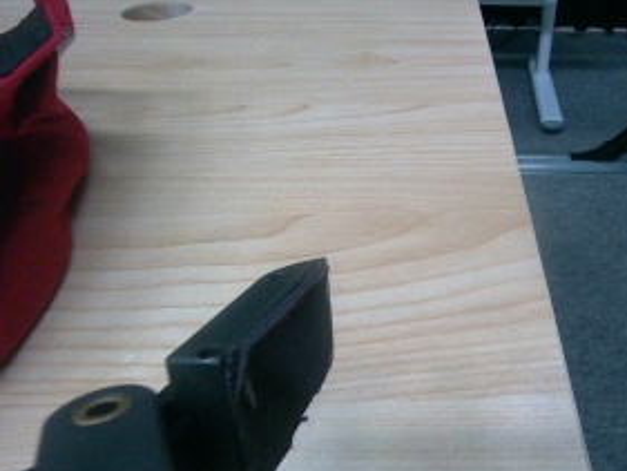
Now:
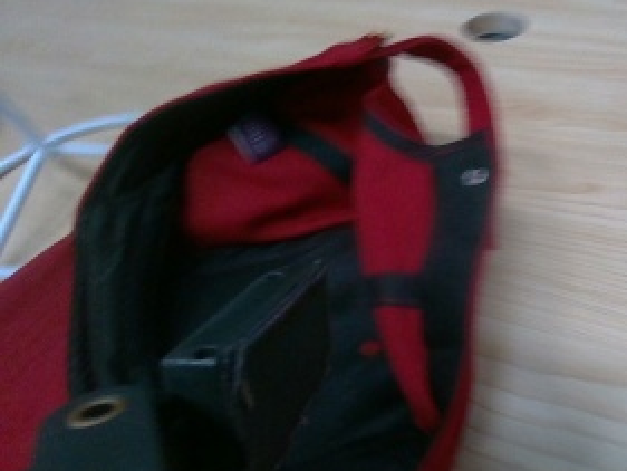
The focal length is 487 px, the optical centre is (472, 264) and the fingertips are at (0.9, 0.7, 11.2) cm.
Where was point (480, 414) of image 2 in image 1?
[73, 295]
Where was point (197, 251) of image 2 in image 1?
out of view
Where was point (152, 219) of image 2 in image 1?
out of view
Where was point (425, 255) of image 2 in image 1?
out of view
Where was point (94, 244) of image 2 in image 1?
out of view
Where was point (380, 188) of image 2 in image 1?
out of view
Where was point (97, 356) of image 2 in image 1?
out of view
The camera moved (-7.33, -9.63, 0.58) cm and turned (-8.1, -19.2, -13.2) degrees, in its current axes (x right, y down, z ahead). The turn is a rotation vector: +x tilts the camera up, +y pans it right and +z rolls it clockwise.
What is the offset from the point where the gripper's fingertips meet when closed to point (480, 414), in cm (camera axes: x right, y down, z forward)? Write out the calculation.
Same point in image 1: (73, 295)
Lens distortion: small
With the camera's turn undone = (73, 295) rotated by (8.1, 19.2, 13.2) degrees = (300, 167)
Parallax in y = 167 − 414 = -247 px
Pixels from centre = 167 − 264 = -97 px
Depth = (focal length × move down − pixels from centre × move ahead) / parallax = (487 × (-9.63) − (-97) × 0.58) / (-247) = (-4689.81 − (-56.26)) / (-247) = -4633.55 / (-247) = 18.8 cm
Right of the camera = (x − centre x) × depth / focal length = (480 − 472) × 18.8 / 487 = 0.3 cm
Down from the camera = (y − centre y) × depth / focal length = (414 − 264) × 18.8 / 487 = 5.8 cm
From the fingertips = (right, down, depth) − fingertips = (0.3, 5.8, 18.8) − (0.9, 0.7, 11.2) = (-0.6, 5.1, 7.6) cm
Between the fingers? no
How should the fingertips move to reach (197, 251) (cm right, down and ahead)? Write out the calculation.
Same point in image 1: out of view, so can't triangulate
Depth by eye ≈ 23.2 cm
Right of the camera = (x − centre x) × depth / focal length = (197 − 472) × 23.2 / 487 = -13.1 cm
Down from the camera = (y − centre y) × depth / focal length = (251 − 264) × 23.2 / 487 = -0.6 cm
From the fingertips = (right, down, depth) − fingertips = (-13.1, -0.6, 23.2) − (0.9, 0.7, 11.2) = (-14.0, -1.3, 12.0) cm
Between the fingers? no
